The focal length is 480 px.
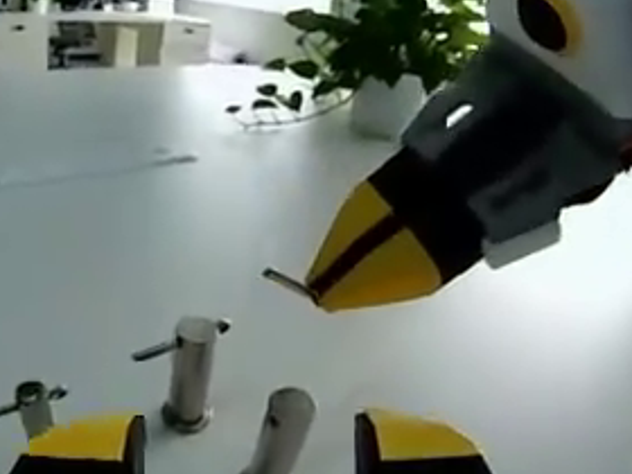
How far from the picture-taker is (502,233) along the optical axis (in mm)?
165

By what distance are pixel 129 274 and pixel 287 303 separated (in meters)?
0.121

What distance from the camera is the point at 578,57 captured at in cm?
13.2

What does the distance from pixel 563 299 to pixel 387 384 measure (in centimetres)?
26.8

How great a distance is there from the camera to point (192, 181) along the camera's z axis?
1.695ft

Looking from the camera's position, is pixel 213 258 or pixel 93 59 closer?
pixel 213 258

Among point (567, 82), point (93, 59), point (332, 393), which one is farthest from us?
point (93, 59)

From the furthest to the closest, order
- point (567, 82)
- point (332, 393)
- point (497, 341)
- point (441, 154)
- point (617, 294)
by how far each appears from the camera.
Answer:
point (617, 294) → point (497, 341) → point (332, 393) → point (441, 154) → point (567, 82)

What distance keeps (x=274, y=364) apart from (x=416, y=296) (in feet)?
0.470

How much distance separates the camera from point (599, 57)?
12.6 cm

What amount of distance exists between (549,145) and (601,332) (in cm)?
34.1

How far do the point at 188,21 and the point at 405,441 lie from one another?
3.534 metres

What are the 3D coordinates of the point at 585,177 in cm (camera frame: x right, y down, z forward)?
(10.2, -2.0, 15.9)

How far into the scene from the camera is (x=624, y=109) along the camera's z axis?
0.133 m

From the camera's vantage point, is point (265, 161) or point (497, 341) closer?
point (497, 341)

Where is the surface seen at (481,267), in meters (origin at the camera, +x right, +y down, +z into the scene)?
(0.175, 0.033, 0.483)

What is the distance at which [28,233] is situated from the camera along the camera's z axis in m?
0.347

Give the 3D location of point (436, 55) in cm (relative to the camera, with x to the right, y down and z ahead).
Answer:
(21.2, -30.0, 75.0)

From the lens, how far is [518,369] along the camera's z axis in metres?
0.339

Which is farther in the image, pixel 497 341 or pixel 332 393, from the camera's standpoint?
pixel 497 341

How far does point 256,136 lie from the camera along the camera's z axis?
2.348 feet

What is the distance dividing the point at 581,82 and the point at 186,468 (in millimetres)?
235

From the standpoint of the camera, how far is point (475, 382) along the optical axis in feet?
1.041
